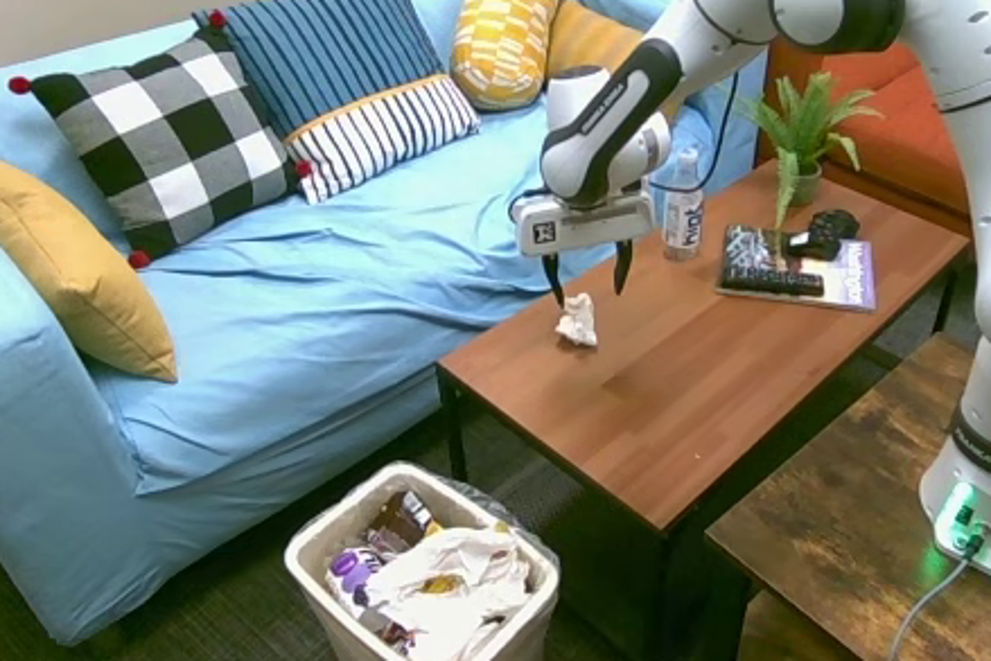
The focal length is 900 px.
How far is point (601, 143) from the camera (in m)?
1.012
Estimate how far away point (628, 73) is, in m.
0.960
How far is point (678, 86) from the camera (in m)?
0.948
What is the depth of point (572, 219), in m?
1.238
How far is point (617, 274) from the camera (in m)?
1.311
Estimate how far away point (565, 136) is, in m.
1.040
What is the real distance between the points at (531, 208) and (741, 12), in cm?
43.5
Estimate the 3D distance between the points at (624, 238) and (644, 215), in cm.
4.4
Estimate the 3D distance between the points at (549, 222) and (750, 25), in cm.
43.7
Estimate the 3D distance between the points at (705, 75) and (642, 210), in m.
0.344
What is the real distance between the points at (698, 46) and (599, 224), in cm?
38.2
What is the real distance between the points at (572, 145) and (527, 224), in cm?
21.1
